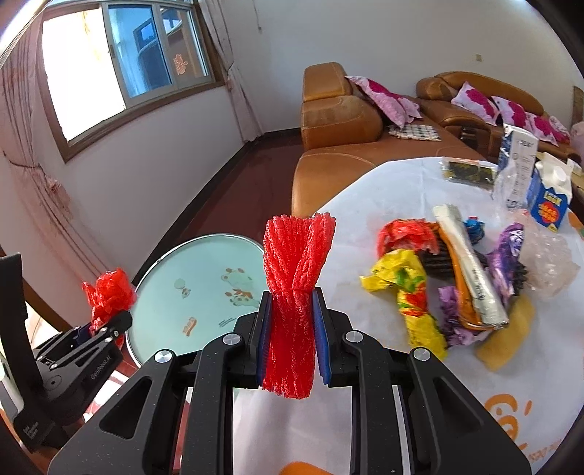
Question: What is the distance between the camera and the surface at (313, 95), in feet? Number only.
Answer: 3.8

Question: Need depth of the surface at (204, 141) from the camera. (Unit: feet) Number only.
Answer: 5.6

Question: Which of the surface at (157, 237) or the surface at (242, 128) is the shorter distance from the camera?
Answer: surface at (157, 237)

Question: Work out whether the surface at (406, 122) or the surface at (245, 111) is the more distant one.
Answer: surface at (245, 111)

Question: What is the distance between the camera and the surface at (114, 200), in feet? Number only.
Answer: 3.0

